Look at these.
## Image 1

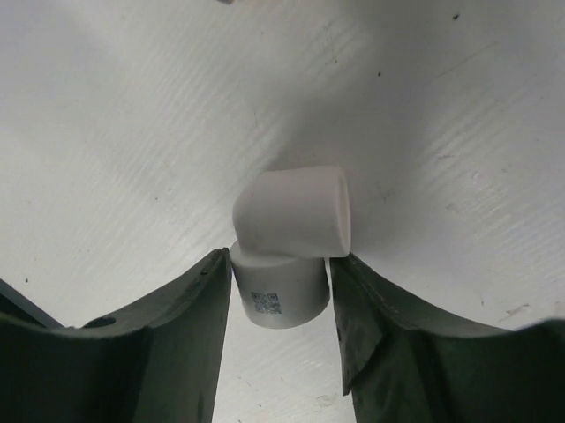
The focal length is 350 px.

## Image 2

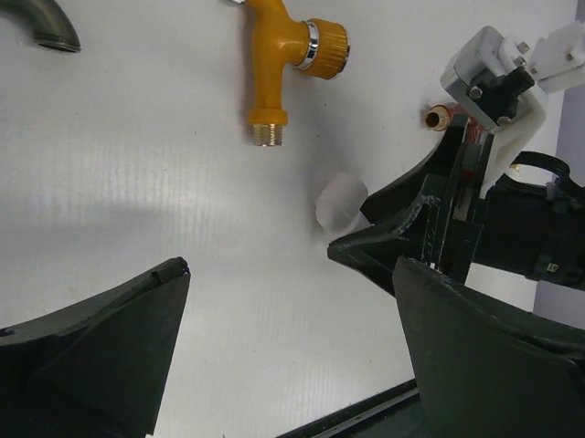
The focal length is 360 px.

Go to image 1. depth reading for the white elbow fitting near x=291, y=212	11.7 centimetres.
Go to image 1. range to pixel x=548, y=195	12.2 centimetres.
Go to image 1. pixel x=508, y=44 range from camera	10.4 centimetres.
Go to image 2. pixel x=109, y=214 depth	19.9 centimetres.
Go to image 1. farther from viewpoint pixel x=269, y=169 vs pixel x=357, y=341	Pixel x=269, y=169.
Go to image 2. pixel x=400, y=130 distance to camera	36.0 centimetres.
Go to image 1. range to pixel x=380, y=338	8.4 centimetres.
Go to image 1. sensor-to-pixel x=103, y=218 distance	18.2 centimetres.
